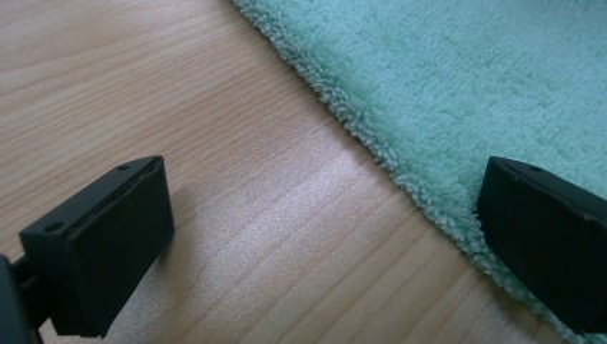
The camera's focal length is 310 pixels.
From the camera, how far is the spot at pixel column 249, row 313? No need to be exact. Don't use digits. Eighty-six millimetres
From the camera, how far is the spot at pixel column 275, row 115? No need to be exact. Don't use digits. One hundred twelve millimetres
From the camera, how far is the spot at pixel column 347, row 177? No need to be exact. Don't use digits. One hundred three millimetres
